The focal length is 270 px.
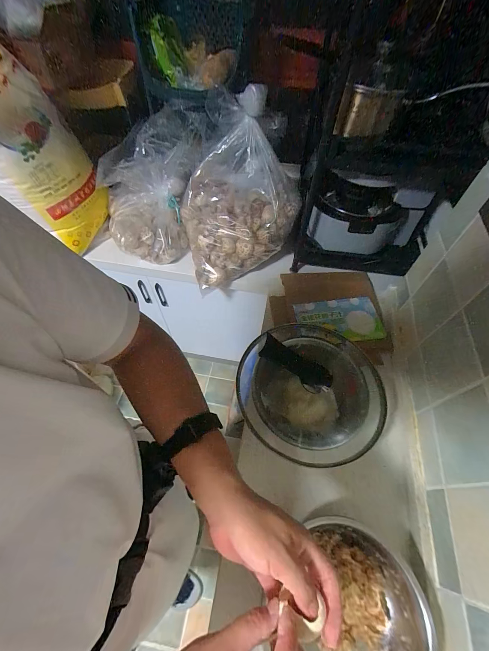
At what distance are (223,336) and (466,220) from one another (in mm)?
954

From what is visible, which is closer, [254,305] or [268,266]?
[268,266]

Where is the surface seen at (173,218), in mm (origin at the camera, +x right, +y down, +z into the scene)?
(-233, -352, 902)

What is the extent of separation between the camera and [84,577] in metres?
0.239

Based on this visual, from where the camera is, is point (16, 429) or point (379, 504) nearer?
point (16, 429)

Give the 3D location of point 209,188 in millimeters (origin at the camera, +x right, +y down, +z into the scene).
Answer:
(-110, -426, 850)

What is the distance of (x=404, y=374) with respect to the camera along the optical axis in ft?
2.209

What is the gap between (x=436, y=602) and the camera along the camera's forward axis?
467mm

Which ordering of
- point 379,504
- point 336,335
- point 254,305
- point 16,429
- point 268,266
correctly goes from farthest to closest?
point 254,305, point 268,266, point 336,335, point 379,504, point 16,429

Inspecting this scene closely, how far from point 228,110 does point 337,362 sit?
764 millimetres

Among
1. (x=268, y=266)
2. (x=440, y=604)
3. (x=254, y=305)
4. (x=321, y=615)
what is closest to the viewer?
(x=321, y=615)

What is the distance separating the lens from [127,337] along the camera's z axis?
0.331m

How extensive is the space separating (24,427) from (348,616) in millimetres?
600

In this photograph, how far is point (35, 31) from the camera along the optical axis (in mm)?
786

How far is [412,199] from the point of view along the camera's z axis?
750mm

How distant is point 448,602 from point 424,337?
47.8 centimetres

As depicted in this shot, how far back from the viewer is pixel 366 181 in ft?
2.306

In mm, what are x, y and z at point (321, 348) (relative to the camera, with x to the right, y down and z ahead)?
(183, 54, 647)

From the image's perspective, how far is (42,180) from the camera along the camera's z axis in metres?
0.764

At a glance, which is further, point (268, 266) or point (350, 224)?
point (268, 266)

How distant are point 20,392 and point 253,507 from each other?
9.46 inches

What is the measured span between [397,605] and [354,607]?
0.073m

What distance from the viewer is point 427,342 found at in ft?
2.078
